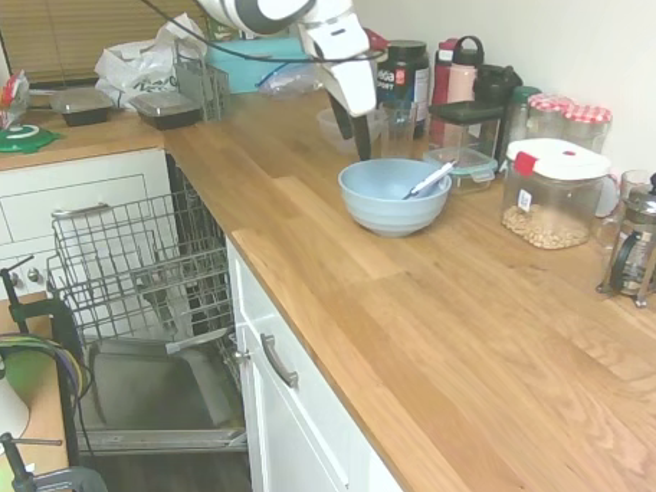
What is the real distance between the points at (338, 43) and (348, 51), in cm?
1.6
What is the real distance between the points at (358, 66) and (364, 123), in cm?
10.4
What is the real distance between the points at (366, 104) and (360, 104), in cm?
0.9
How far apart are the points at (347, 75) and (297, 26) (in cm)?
10.9
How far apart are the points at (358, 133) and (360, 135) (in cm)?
0.6
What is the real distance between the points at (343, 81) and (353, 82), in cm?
1.4
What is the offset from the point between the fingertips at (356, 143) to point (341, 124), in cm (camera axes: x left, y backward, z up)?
2.3, -1.8, 3.5
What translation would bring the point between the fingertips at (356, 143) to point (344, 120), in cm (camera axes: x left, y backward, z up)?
1.9, -1.5, 4.1
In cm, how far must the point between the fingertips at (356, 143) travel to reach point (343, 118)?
5.0
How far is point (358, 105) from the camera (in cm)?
77.2
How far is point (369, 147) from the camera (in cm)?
87.2
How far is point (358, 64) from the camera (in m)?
0.750
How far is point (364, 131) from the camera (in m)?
0.848
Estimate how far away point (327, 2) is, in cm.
74.4
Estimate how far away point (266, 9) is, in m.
0.691
